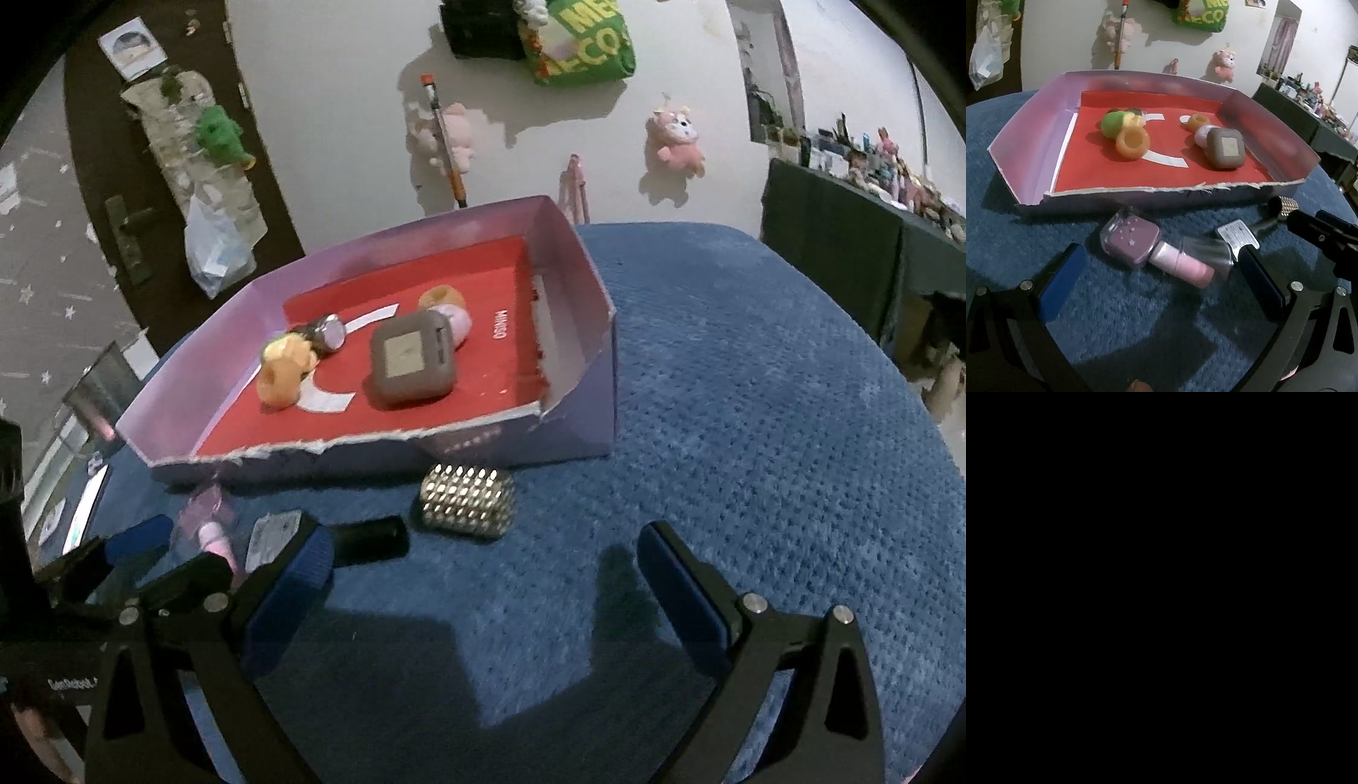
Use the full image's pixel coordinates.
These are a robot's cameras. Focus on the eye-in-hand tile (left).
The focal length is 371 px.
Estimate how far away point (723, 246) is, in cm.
29.4
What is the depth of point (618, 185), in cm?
101.4
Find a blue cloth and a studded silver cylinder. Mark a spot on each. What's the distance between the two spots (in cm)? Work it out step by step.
Blue cloth: pixel (756, 392), depth ≈ 15.5 cm
Studded silver cylinder: pixel (466, 500), depth ≈ 12.9 cm
Gap in the image plane ≈ 15.4 cm
Depth gap = 15.5 - 12.9 = 2.6 cm
Distance = sqrt(gap in the image plane^2 + depth gap^2) = sqrt(15.4^2 + 2.6^2) = 15.6 cm
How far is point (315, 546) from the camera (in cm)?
9.7
